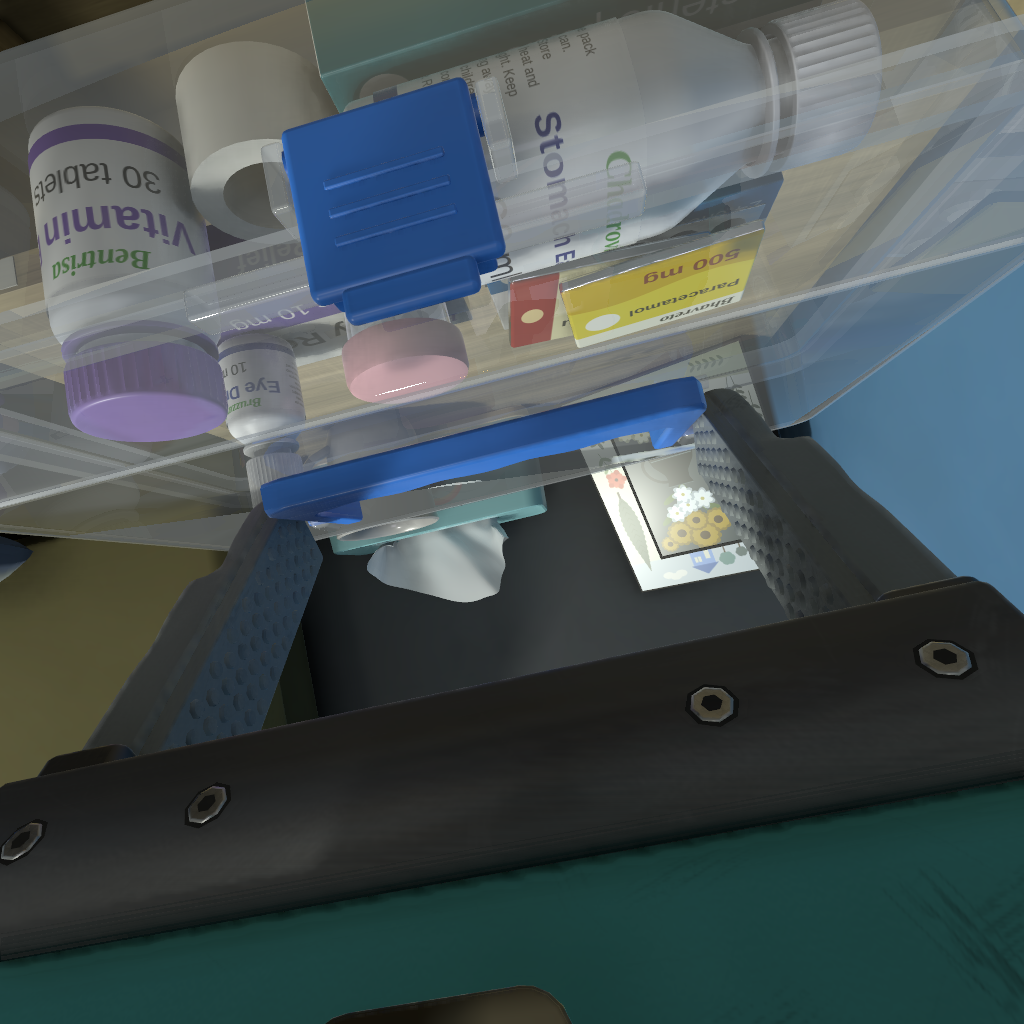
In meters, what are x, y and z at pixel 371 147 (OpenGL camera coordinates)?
(-0.023, 0.058, -0.100)

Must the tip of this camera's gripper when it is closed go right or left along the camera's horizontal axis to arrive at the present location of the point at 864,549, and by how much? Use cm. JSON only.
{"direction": "right", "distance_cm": 5.3}

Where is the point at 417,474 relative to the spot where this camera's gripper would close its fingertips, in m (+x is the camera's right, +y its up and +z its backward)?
(-0.015, 0.000, 0.026)

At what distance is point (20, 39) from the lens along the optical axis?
1.110ft

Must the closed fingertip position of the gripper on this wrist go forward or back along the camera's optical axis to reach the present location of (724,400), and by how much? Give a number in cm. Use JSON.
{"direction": "back", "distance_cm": 1.8}

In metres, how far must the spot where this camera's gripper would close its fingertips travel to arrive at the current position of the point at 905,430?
0.415

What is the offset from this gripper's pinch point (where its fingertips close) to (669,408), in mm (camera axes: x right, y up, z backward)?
(35, 13, 31)

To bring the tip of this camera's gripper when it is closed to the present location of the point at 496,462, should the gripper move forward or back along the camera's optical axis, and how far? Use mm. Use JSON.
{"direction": "back", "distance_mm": 22}

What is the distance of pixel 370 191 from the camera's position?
100mm

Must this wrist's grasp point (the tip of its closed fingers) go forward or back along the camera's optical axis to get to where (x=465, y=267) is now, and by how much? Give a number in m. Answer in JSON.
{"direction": "back", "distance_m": 0.056}

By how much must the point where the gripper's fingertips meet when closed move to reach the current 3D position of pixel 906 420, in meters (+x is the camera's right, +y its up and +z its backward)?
(0.284, 0.057, -0.292)

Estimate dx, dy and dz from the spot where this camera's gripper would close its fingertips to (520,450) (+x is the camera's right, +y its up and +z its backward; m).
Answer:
(0.006, 0.005, 0.028)

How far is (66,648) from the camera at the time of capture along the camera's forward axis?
22.48 inches

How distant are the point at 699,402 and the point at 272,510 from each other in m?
0.089

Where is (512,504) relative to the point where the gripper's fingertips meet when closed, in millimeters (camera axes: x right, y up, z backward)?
(5, 0, -451)

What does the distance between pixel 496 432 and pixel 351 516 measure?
0.209ft

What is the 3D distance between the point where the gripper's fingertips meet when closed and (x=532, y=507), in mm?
472

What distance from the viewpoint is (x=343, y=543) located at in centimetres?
62.2

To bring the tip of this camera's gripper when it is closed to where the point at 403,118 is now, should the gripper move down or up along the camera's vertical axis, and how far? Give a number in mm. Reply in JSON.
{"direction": "up", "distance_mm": 56}
